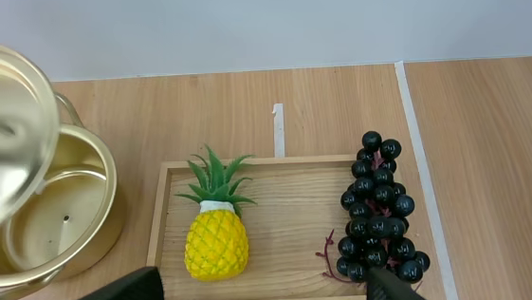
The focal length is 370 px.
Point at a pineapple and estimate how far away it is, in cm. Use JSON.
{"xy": [218, 243], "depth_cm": 31.9}
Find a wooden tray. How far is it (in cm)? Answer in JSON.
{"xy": [298, 191], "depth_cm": 40.3}
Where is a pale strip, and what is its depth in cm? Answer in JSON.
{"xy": [422, 164], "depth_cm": 42.4}
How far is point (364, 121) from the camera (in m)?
0.45
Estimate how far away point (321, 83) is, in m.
0.48
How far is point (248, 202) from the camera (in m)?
0.40
